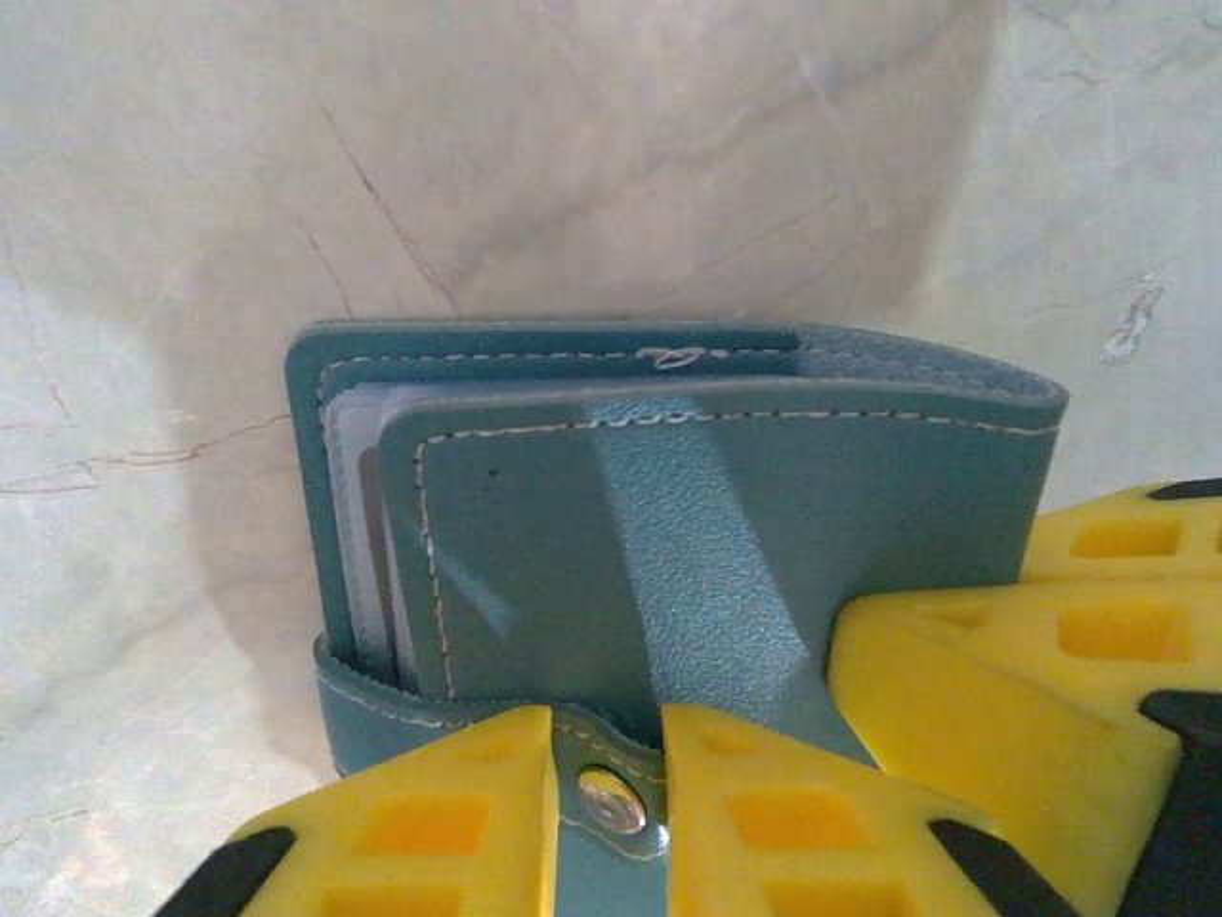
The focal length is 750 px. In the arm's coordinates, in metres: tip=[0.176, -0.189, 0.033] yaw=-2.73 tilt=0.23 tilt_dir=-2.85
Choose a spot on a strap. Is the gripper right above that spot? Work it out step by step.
Strap: at (611, 793)
Going straight down, the gripper lands at: (606, 744)
Gap right in the picture: about -0.001 m
Gap up in the picture: about 0.003 m
Picture right, in the arm's axes = (cos(yaw), sin(yaw)) = (cos(-2.73), sin(-2.73)) = (-0.916, -0.400)
Picture up, in the arm's axes = (-sin(yaw), cos(yaw)) = (0.400, -0.916)
Move = gap right * picture right + gap up * picture up = -0.001 * (-0.916, -0.400) + 0.003 * (0.400, -0.916) = (0.002, -0.002) m
Goal = tip + move = (0.176, -0.189) + (0.002, -0.002) = (0.178, -0.191) m
Distance to move = sqrt(0.002^2 + (-0.002)^2) = 0.003 m
Lined up (within 0.02 m)? 0.003 < 0.02, so yes
